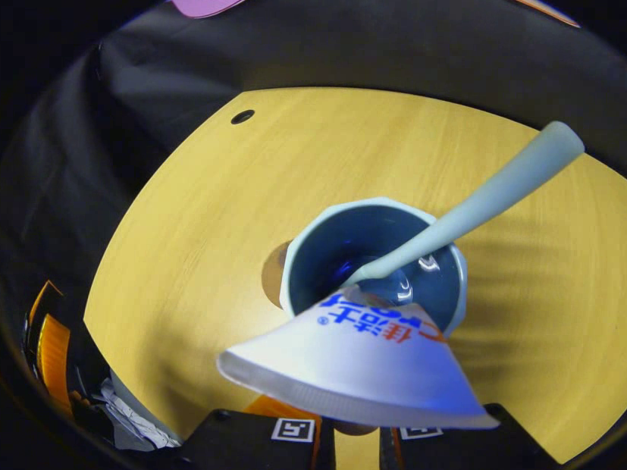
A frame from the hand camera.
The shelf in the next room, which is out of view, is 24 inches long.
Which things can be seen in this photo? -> A faceted cup, a long pale-blue handled item, a white tube with printed lettering, a wooden desk, dark fabric and parts of a gripper.
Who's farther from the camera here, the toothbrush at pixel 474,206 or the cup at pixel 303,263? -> the cup
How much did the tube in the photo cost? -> Can't tell from the photo.
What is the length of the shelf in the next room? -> 24 inches
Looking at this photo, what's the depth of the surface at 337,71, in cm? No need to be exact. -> 39 centimetres
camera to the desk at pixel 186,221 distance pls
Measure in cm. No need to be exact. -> 31 centimetres
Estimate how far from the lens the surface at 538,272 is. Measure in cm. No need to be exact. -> 15 centimetres
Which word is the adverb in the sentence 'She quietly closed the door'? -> Quietly
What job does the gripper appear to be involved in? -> It seems to be placing items into a container on the desk or taking them out.
